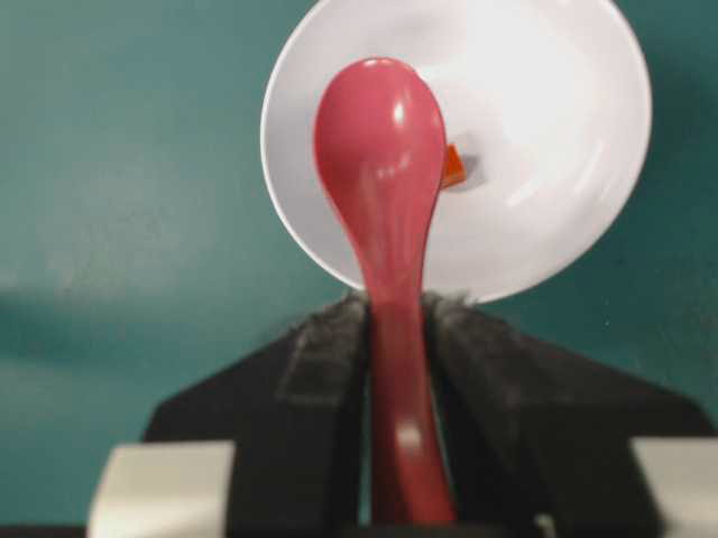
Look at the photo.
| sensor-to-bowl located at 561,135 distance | 312 millimetres |
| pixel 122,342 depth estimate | 368 millimetres |
